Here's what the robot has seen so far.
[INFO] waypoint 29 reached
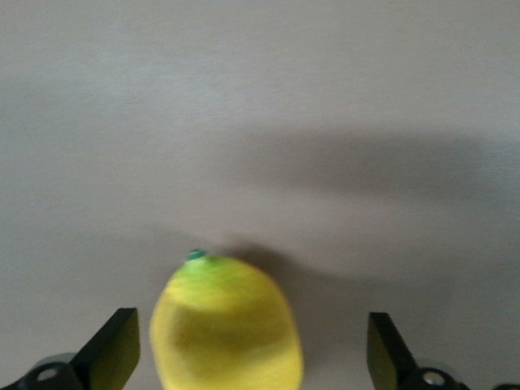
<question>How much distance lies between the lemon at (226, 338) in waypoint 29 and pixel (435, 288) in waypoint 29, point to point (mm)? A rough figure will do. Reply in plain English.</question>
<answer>approx 116 mm</answer>
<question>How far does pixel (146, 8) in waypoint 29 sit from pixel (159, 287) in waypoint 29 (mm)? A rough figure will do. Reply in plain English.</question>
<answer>They're about 145 mm apart.</answer>
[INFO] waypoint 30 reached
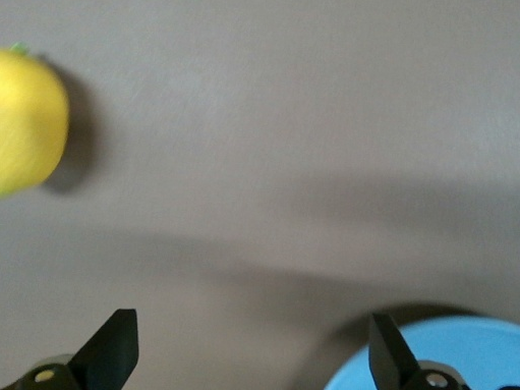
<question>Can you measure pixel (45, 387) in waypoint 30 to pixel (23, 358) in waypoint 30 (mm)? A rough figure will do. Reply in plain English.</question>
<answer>I get 229 mm.</answer>
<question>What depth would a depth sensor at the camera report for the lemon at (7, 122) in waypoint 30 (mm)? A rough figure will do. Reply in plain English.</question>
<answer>Looks like 205 mm.</answer>
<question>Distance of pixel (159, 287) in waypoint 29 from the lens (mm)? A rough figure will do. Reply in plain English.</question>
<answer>That's 219 mm.</answer>
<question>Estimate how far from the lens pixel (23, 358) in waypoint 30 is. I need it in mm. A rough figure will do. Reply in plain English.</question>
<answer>Roughly 292 mm.</answer>
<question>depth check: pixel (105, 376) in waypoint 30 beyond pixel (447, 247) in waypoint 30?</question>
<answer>no</answer>
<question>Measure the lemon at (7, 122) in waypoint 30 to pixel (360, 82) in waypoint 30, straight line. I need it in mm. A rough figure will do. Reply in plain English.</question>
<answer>Best guess: 200 mm.</answer>
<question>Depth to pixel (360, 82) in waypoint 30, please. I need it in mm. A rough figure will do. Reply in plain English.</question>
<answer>Its depth is about 247 mm.</answer>
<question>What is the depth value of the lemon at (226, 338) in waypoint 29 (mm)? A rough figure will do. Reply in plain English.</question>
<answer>Depth: 150 mm.</answer>
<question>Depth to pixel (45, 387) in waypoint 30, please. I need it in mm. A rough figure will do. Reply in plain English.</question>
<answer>Pixel (45, 387) in waypoint 30 sits about 105 mm away.</answer>
